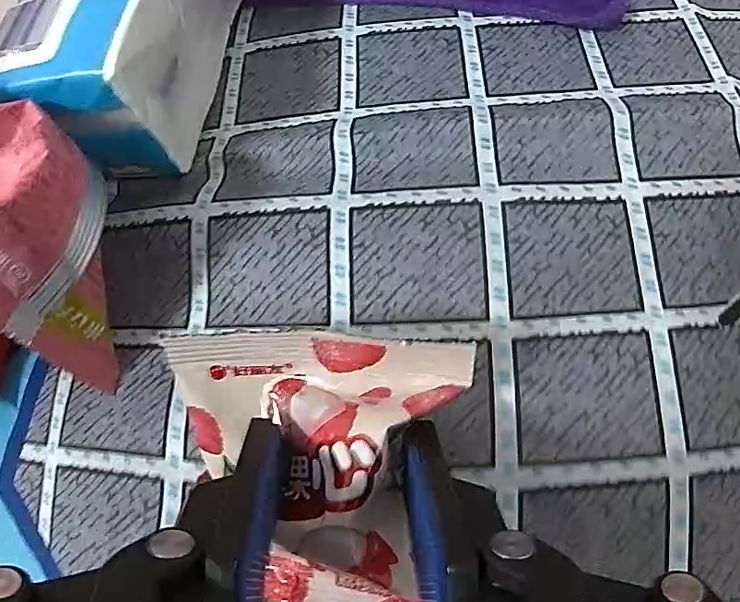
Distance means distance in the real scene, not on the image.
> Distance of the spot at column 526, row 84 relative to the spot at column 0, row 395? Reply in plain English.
Approximately 201 millimeters.
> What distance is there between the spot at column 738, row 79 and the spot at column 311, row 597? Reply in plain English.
Straight line: 200 millimeters.
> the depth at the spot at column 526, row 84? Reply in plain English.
170 millimeters or so.
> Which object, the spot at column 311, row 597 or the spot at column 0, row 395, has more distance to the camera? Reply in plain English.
The spot at column 0, row 395 is more distant.
